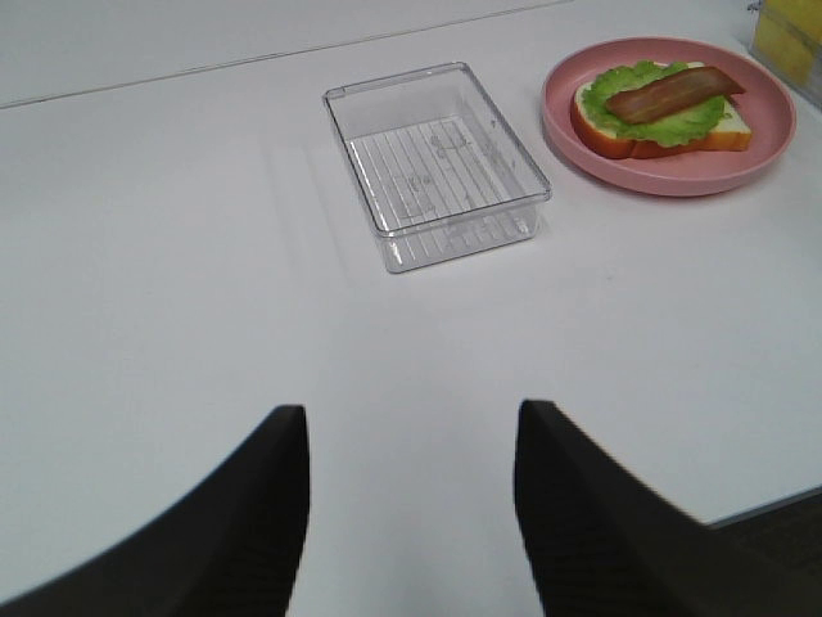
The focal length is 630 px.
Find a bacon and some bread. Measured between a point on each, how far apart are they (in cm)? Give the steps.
Bacon: at (681, 90), depth ~ 54.9 cm
Bread: at (732, 134), depth ~ 53.0 cm
Difference in the image plane ~ 5.4 cm
Depth difference = 54.9 - 53.0 = 1.9 cm
Straight-line distance = sqrt(difference in the image plane**2 + depth difference**2) = sqrt(5.4**2 + 1.9**2) = 5.7 cm
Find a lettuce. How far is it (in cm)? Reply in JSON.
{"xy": [691, 122], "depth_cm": 53.6}
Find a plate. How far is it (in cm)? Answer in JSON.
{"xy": [689, 174], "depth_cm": 52.6}
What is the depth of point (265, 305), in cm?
46.2
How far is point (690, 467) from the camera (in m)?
0.37
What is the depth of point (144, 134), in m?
0.61
